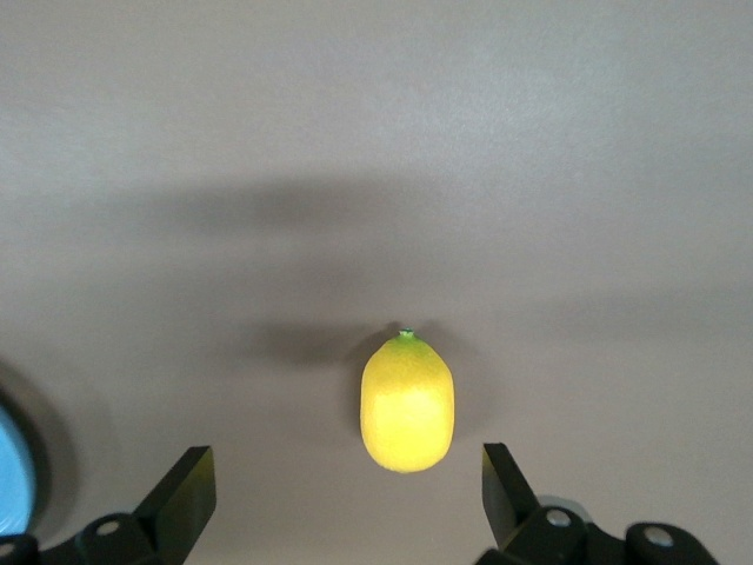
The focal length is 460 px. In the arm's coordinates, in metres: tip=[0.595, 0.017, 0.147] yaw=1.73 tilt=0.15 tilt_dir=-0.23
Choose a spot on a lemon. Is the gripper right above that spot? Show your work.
Lemon: pixel (406, 385)
Where the gripper would land: (373, 318)
Error right in the picture ≈ 0.021 m
Error up in the picture ≈ -0.021 m
Picture right, in the arm's axes = (cos(yaw), sin(yaw)) = (cos(1.73), sin(1.73)) = (-0.159, 0.987)
Picture up, in the arm's axes = (-sin(yaw), cos(yaw)) = (-0.987, -0.159)
Move = error right × picture right + error up × picture up = 0.021 × (-0.159, 0.987) + (-0.021) × (-0.987, -0.159) = (0.017, 0.024) m
Goal = tip + move = (0.595, 0.017) + (0.017, 0.024) = (0.612, 0.041) m
Length of the move = √(0.017² + 0.024²) = 0.029 m
Lined up (within 0.02 m)? 0.029 ≥ 0.02, so no
